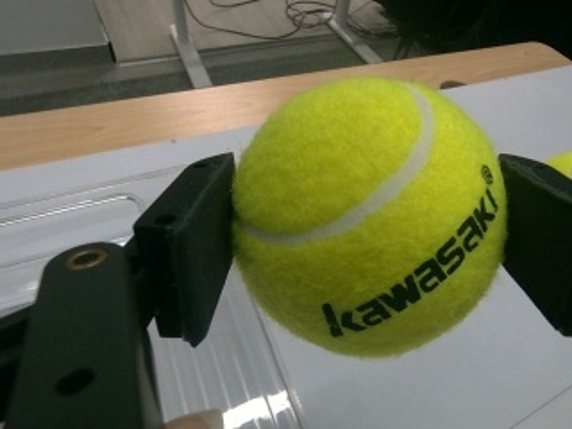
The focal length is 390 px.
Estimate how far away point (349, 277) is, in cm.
8.2
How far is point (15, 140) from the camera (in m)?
0.335
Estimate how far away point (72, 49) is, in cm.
146.3
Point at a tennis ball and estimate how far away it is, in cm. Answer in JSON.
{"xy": [369, 195], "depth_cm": 8.0}
